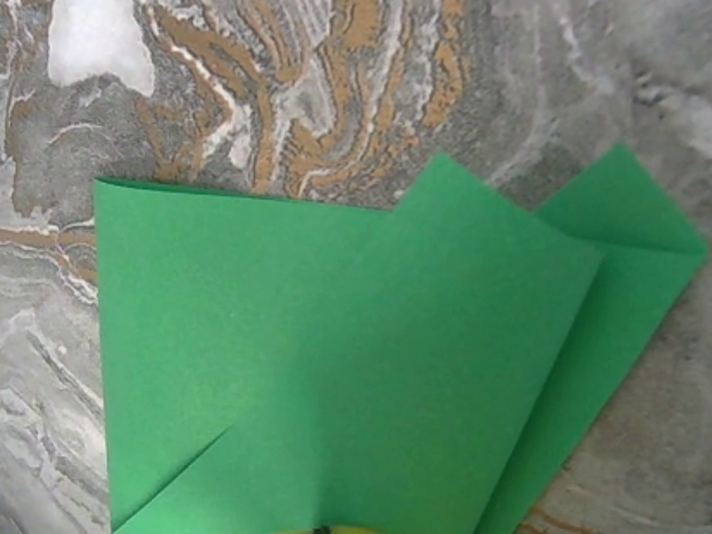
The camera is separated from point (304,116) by 8.1cm.
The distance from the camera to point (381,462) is 8.2cm.
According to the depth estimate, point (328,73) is 7.9cm from the camera.
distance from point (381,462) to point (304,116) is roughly 4.3cm
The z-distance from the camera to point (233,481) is 9.6cm.
